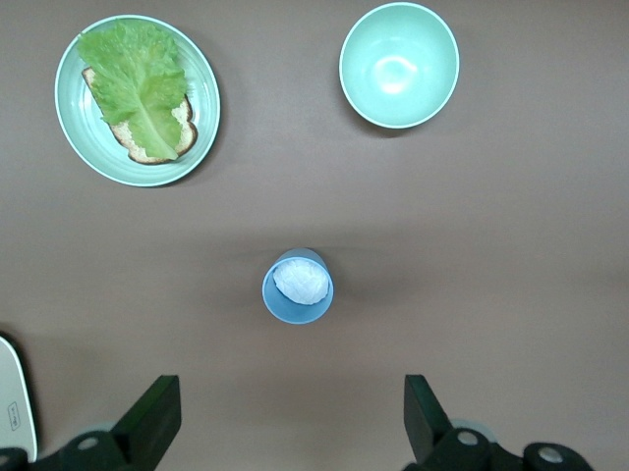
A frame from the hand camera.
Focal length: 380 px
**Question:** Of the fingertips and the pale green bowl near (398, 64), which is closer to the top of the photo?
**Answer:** the pale green bowl near (398, 64)

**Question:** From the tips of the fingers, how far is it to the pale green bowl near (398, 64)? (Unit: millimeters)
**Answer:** 423 millimeters

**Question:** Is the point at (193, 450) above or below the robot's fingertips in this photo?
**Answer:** below

